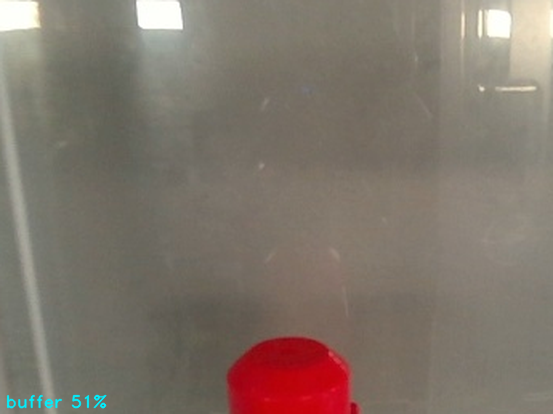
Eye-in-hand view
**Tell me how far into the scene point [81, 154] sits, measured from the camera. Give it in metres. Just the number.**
0.173

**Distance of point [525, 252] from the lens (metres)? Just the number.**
0.170

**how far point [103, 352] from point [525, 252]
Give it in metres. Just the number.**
0.126

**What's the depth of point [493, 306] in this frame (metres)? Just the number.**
0.174

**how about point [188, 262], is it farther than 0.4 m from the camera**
no

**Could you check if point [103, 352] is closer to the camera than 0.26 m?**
yes

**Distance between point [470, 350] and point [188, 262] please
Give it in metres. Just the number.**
0.087

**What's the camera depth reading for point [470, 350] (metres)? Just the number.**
0.178

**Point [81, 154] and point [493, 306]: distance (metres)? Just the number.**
0.123

